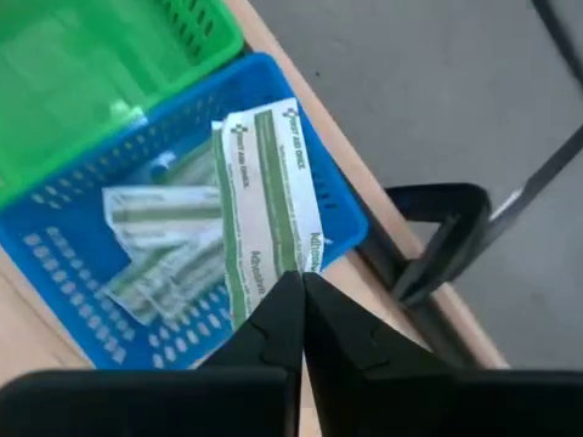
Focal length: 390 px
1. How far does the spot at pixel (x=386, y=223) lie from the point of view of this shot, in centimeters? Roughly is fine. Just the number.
28
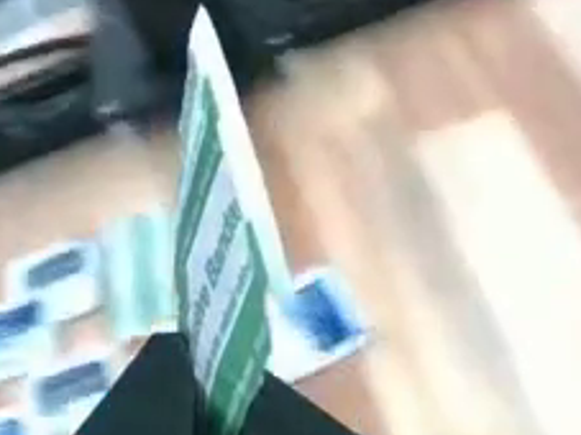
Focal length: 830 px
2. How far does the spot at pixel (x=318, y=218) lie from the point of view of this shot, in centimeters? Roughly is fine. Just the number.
41
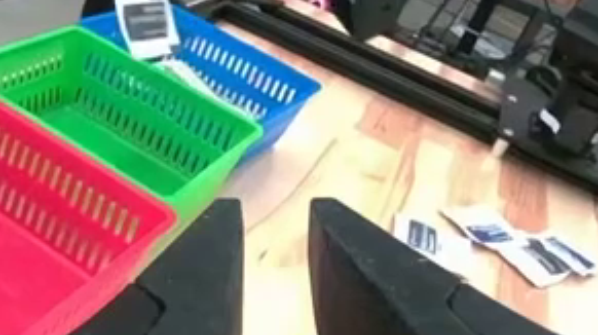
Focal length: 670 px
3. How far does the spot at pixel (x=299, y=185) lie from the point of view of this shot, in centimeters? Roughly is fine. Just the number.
48
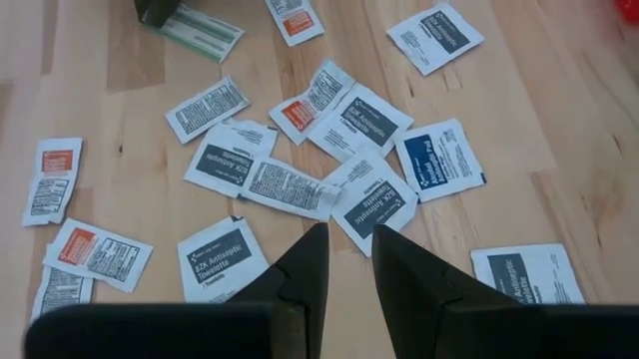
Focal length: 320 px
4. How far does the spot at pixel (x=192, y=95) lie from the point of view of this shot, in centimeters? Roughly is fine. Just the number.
24
